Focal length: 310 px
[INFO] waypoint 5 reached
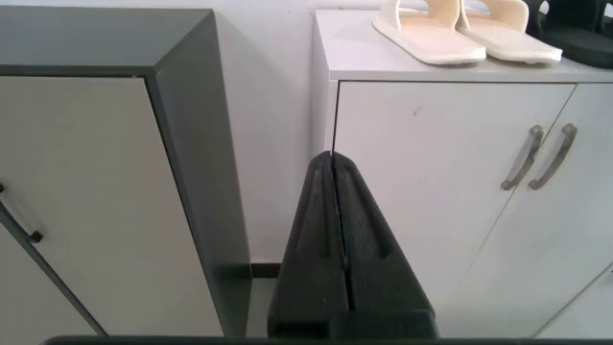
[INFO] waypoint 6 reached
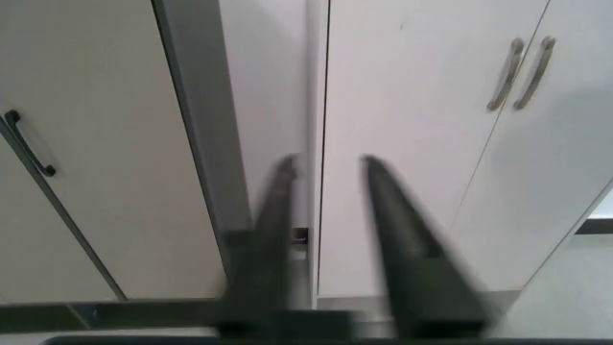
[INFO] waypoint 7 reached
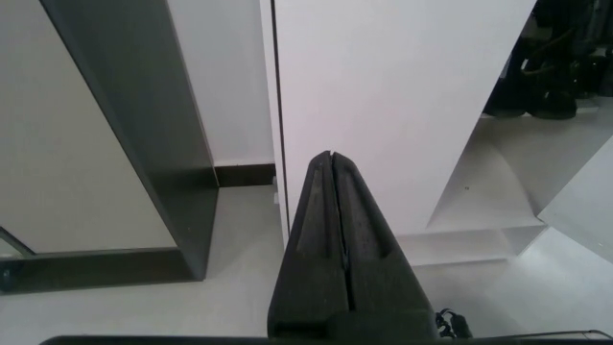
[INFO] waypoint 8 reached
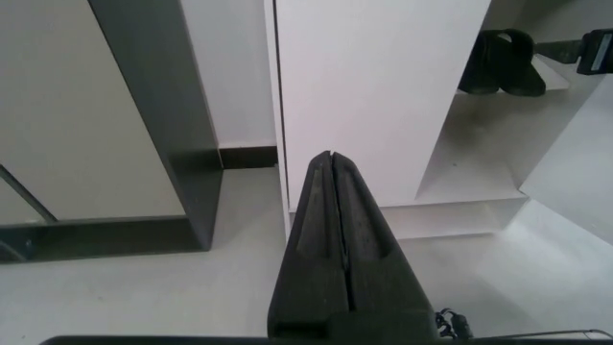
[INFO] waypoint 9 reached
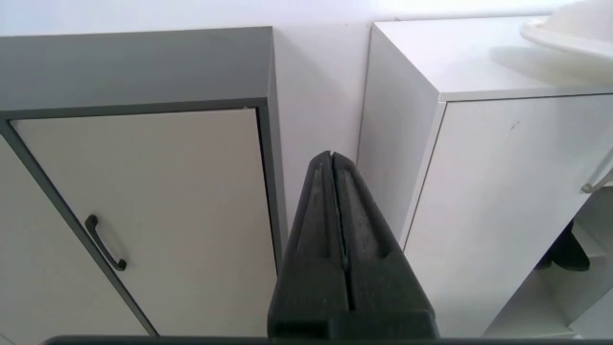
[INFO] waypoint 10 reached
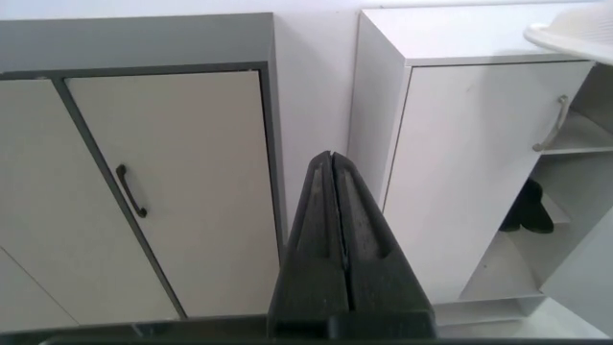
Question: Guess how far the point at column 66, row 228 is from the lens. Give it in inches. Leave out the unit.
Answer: 17.0

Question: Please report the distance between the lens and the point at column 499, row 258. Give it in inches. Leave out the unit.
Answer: 25.4

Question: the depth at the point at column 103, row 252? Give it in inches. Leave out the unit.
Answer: 18.1

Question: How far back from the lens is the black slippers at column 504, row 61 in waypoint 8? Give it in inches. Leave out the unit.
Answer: 15.7

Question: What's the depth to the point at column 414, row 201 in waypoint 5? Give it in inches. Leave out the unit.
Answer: 12.5

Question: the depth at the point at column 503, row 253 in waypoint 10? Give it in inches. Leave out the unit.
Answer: 25.7

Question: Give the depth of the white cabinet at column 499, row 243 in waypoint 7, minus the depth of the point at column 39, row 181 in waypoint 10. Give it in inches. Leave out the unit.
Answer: 4.4

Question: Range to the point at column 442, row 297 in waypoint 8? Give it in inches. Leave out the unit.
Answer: 18.5

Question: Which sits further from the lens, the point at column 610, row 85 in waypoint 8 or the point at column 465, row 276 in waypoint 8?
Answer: point at column 465, row 276 in waypoint 8

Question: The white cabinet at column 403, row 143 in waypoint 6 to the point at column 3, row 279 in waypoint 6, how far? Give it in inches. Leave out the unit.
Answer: 23.7

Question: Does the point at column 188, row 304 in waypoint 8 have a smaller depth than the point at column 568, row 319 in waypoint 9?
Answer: yes

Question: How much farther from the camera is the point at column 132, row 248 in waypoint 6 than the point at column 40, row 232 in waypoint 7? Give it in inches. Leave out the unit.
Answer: 2.7

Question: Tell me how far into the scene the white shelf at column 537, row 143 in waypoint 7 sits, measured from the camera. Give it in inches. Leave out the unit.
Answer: 17.1

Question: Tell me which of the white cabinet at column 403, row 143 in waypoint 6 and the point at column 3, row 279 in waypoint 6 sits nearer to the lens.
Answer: white cabinet at column 403, row 143 in waypoint 6

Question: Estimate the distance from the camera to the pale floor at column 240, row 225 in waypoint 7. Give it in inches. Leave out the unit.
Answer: 21.9

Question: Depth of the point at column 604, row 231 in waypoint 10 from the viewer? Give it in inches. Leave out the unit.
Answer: 18.7

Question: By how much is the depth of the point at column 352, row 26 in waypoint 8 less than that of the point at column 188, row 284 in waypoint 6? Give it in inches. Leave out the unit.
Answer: 8.6

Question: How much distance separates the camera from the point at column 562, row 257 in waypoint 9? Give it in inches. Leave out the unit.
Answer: 18.5

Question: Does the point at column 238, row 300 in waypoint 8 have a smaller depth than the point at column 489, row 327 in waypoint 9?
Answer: yes

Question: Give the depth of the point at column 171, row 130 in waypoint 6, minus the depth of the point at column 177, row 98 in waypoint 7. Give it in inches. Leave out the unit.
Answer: -3.7

